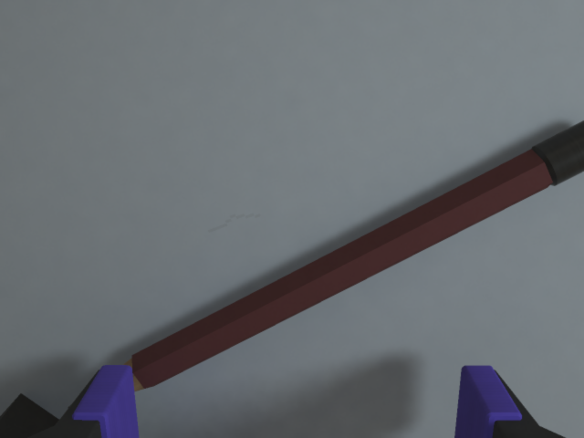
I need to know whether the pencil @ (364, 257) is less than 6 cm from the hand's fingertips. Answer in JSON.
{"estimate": true}
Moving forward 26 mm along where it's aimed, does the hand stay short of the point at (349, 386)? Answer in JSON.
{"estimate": false}
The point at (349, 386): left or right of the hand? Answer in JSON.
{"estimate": "right"}
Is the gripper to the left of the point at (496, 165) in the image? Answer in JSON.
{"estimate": true}
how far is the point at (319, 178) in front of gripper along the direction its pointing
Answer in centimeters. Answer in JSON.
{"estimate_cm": 1.4}
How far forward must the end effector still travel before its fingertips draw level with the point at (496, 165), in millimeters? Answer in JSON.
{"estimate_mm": 15}
